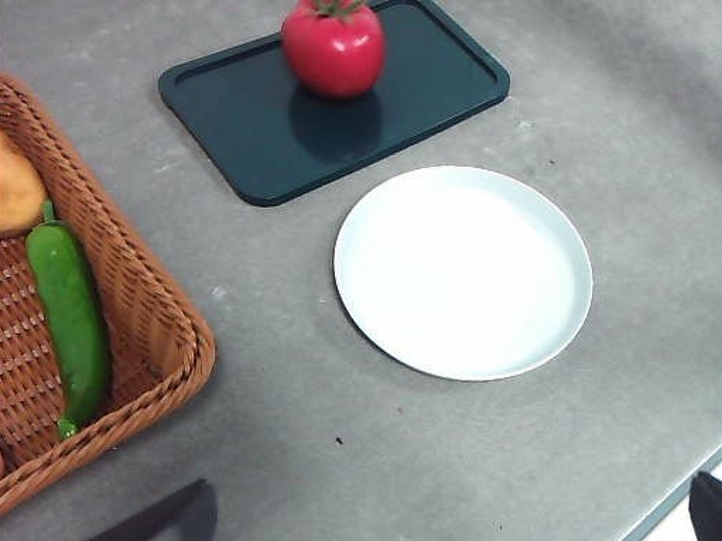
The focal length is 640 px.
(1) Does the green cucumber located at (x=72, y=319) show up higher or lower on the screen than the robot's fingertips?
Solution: Higher.
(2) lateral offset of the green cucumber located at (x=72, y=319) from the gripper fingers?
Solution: Left by 225 millimeters.
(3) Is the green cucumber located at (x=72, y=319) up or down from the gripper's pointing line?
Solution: Down.
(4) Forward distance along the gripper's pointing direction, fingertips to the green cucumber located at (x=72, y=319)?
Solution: 252 millimeters.
